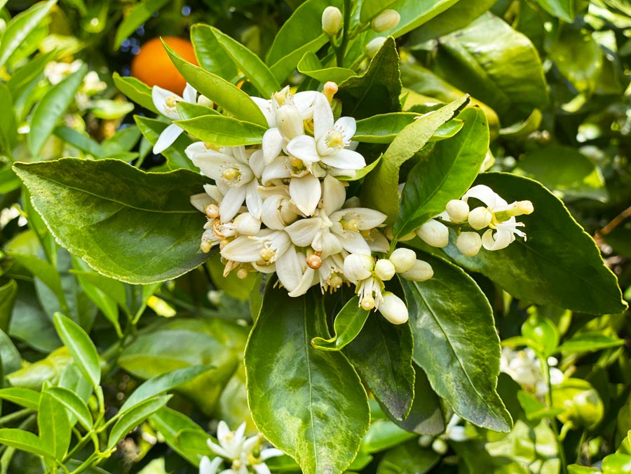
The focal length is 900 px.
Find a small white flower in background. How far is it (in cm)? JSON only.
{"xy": [170, 113], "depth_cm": 38.9}
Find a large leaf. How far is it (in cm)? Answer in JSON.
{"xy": [120, 215], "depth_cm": 36.7}
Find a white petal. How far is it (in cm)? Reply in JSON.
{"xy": [345, 159], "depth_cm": 34.4}
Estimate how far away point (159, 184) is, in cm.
37.2
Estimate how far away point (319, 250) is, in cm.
34.6
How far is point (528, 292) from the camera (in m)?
0.400
